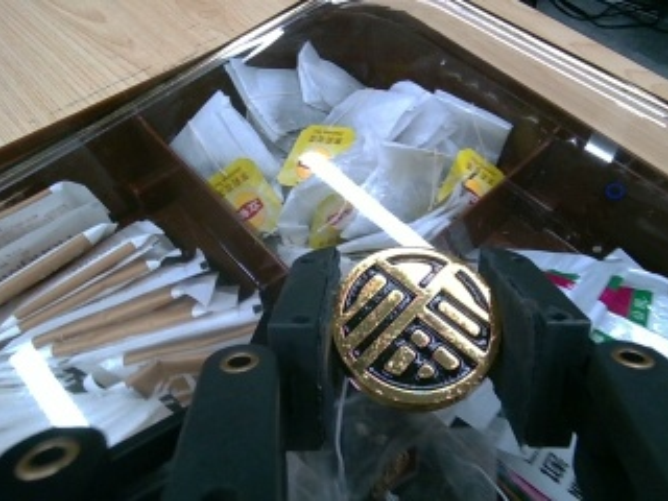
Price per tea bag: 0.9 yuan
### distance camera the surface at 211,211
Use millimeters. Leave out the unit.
183

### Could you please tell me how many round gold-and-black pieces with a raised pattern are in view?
There is one round gold-and-black piece with a raised pattern.

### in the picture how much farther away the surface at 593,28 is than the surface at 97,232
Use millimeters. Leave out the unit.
1242

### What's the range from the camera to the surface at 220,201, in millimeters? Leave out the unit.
168

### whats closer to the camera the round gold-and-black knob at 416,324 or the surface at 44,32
round gold-and-black knob at 416,324

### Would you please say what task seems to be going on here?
The gripper seems to be grasping the knob on the clear cover of a divided box, perhaps to lift it off or put it in place.

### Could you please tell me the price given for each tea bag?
The price given is 0.9 yuan per tea bag.

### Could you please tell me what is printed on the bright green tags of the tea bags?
The tags on the tea bags are actually yellow rather than green, and their small print is hard to read.

